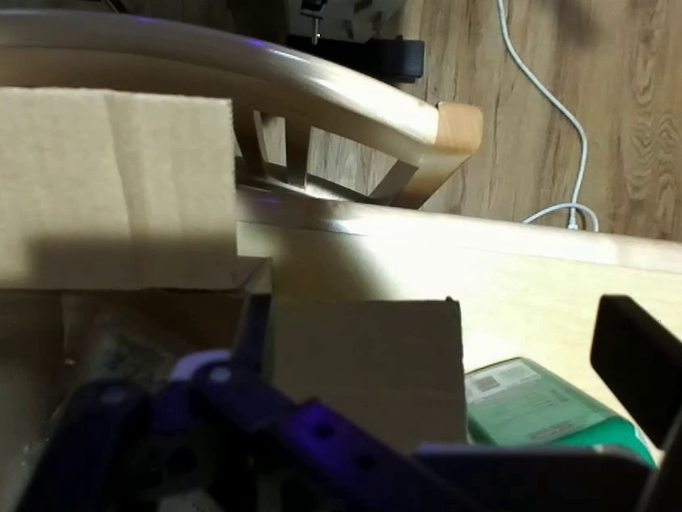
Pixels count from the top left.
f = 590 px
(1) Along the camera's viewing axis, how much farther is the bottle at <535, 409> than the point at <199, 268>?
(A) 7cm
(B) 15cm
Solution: (B)
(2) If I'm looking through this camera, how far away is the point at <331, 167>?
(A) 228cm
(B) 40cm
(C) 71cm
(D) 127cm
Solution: (D)
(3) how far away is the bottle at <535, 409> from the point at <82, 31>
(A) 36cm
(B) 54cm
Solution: (A)
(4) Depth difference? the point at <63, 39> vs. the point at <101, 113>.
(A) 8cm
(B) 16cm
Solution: (B)
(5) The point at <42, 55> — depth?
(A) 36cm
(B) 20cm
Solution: (A)
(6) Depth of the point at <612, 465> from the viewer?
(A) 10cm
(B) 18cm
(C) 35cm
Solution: (A)
